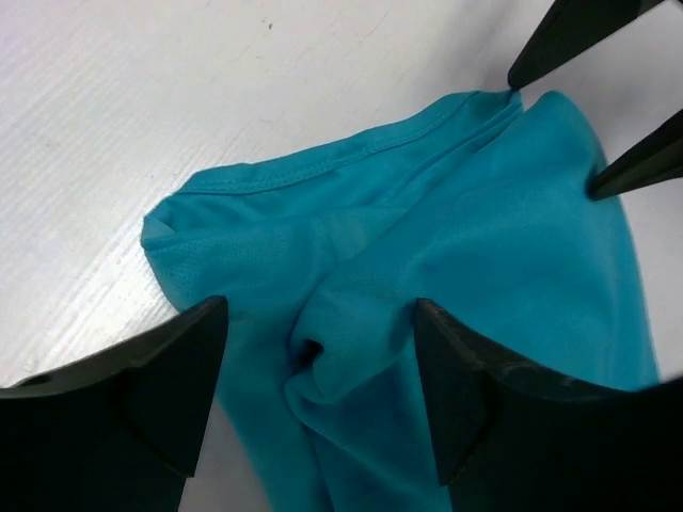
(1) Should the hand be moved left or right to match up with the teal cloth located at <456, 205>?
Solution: right
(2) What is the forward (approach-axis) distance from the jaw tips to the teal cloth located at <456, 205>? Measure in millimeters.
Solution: 44mm
